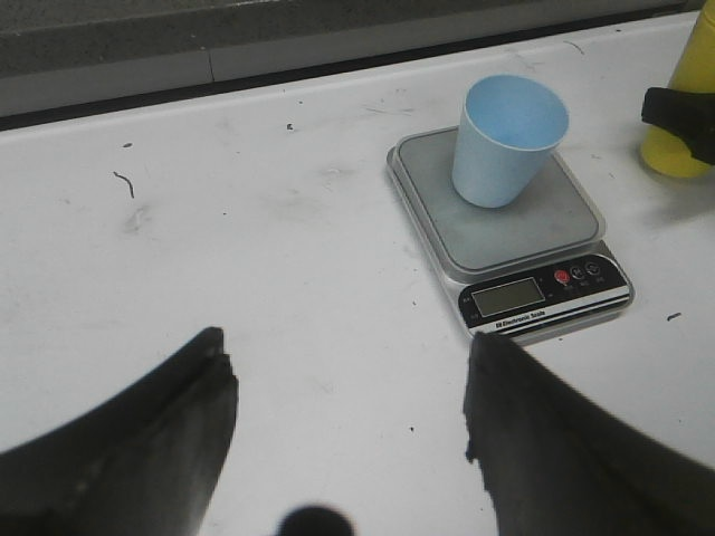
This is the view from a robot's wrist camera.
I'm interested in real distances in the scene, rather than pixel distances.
point-to-point distance the spot at column 11, row 132–the spot at column 258, row 41: 234 mm.
farther from lens, the spot at column 12, row 363 or the spot at column 36, row 79: The spot at column 36, row 79.
foreground pick, the spot at column 11, row 132 vs the spot at column 0, row 283: The spot at column 0, row 283.
distance from camera to the spot at column 219, row 64: 524 mm.
straight-line distance the spot at column 0, row 283 to the spot at column 562, row 238: 431 mm.
lens-to-spot at column 562, row 238 distance: 437 mm.
depth at the spot at column 258, row 41: 505 mm.
